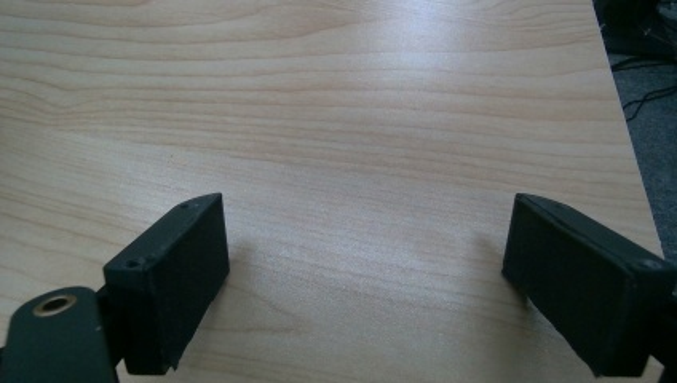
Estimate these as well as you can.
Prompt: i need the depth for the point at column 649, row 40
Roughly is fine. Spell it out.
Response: One thousand one hundred eighty-six millimetres.

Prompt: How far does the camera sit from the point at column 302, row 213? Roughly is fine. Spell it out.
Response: One hundred eleven millimetres.

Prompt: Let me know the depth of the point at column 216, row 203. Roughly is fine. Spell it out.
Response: Eighty-five millimetres.

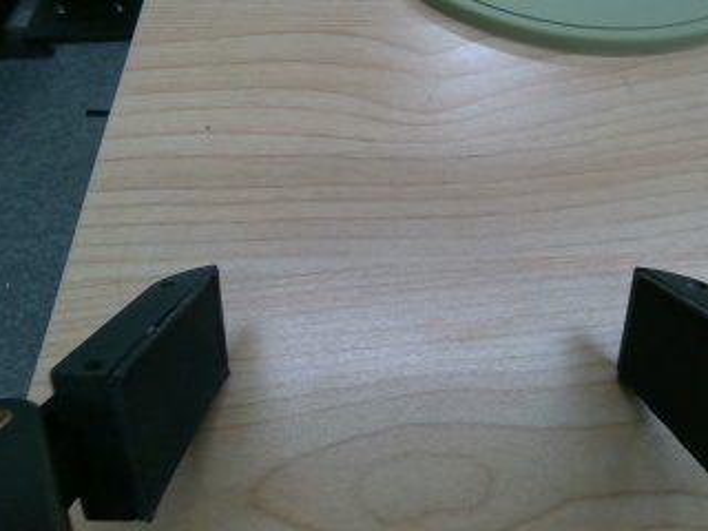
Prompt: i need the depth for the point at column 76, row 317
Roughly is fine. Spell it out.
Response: One hundred nine millimetres.

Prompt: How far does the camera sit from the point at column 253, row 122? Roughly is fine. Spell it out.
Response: One hundred thirty-four millimetres.

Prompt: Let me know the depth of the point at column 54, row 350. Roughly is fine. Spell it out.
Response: One hundred five millimetres.

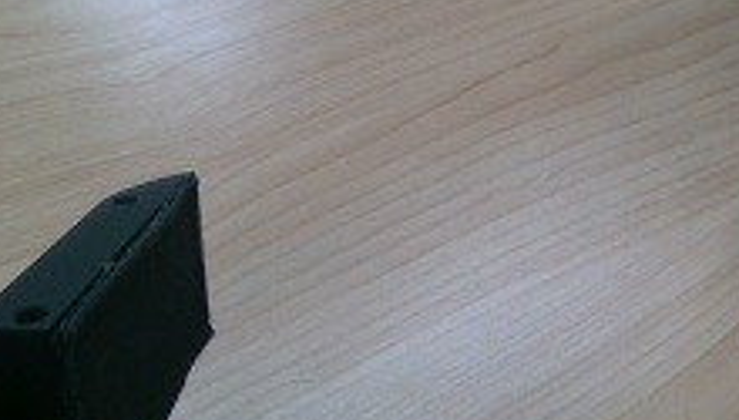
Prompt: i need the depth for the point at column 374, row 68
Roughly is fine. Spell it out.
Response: Two hundred fifty-seven millimetres.

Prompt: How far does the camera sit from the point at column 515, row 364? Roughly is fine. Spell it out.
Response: One hundred ninety-four millimetres.

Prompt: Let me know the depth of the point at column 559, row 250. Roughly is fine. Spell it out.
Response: Two hundred fifteen millimetres.

